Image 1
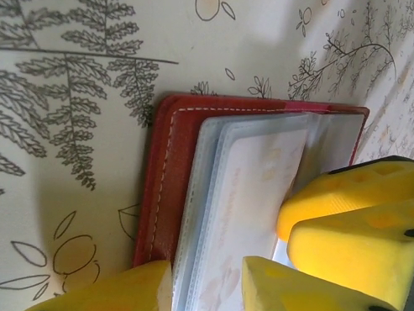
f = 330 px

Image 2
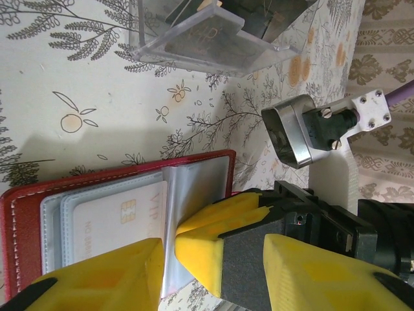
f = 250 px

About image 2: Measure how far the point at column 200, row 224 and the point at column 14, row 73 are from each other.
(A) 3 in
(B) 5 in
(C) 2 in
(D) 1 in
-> (B)
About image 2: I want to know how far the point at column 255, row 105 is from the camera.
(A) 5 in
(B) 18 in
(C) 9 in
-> (C)
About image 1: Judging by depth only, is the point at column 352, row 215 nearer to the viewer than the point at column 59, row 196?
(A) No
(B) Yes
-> (A)
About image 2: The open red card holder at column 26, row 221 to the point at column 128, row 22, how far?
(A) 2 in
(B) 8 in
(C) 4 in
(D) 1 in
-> (C)
